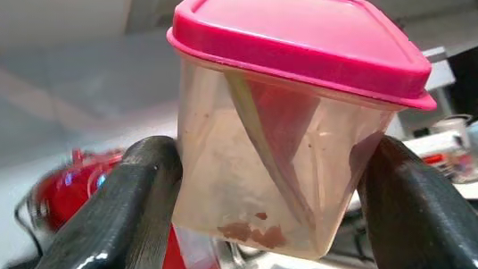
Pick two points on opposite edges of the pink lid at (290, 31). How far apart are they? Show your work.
Real size ~ 5.6 cm
Edges: (177, 6), (428, 62)
Apparent size = sqrt((428 - 177)**2 + (62 - 6)**2) = 257 px
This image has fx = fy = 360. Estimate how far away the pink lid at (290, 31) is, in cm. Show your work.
Distance from the camera = focal length * real size / apparent size = 360 * 5.6 / 257 = 7.8 cm
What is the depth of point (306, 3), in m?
0.111
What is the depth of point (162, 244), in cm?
9.2
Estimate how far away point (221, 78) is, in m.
0.079
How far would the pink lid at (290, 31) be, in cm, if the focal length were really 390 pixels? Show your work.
Distance from the camera = focal length * real size / apparent size = 390 * 5.6 / 257 = 8.5 cm
